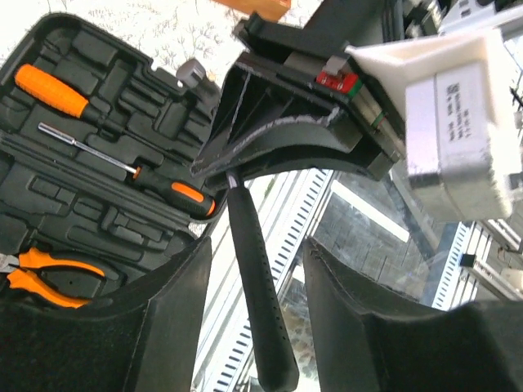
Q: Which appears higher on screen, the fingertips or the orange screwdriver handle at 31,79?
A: The orange screwdriver handle at 31,79.
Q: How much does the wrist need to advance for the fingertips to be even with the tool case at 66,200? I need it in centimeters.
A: 13 centimeters.
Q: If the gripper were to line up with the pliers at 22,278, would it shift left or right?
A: Left.
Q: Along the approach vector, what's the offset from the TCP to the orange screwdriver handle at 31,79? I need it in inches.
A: 8 inches.
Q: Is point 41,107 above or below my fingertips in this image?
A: Above.
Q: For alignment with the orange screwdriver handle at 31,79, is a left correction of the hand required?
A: Yes.
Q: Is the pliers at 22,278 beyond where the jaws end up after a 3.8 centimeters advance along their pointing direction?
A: Yes.
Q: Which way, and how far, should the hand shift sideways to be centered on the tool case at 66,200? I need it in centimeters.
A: Left by 20 centimeters.
